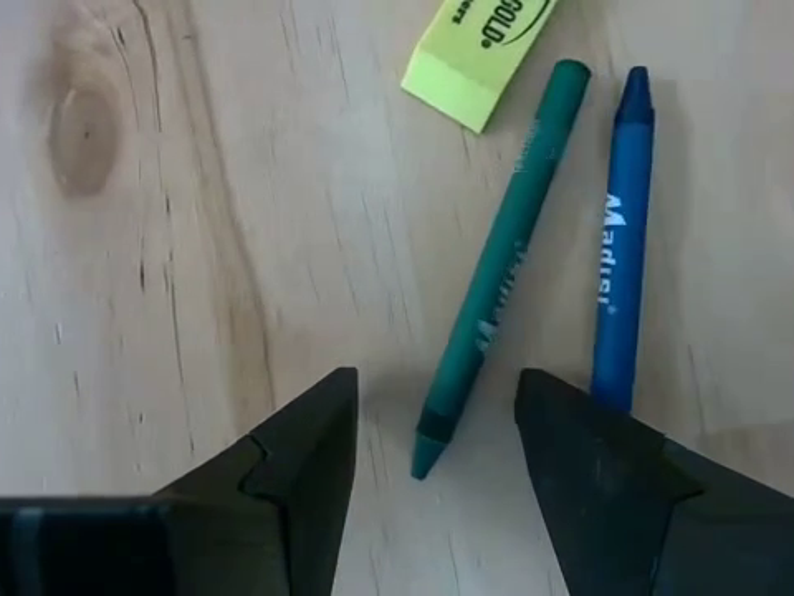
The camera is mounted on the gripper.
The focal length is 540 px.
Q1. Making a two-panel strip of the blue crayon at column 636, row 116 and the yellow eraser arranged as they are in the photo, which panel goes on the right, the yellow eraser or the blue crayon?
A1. the blue crayon

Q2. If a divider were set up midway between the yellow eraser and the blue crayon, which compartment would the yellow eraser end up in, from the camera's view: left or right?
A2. left

